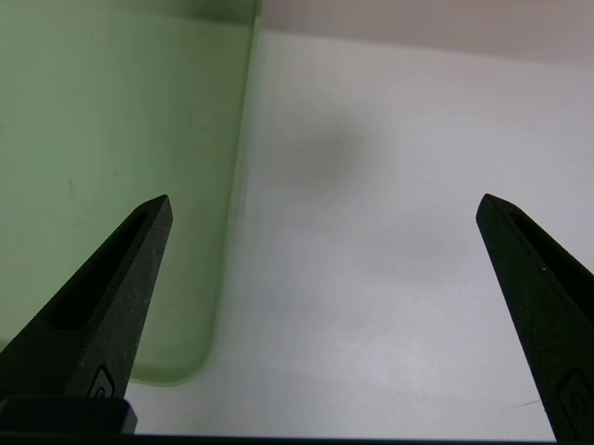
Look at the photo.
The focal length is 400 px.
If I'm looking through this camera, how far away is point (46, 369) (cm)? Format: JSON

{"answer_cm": 6.3}

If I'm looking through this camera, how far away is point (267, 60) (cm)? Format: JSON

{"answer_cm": 24.9}

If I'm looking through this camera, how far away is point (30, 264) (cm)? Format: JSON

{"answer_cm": 25.6}

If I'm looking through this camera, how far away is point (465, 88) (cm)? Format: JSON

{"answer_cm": 24.7}

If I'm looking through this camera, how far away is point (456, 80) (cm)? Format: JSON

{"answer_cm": 24.7}

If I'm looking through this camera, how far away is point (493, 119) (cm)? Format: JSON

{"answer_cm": 24.7}

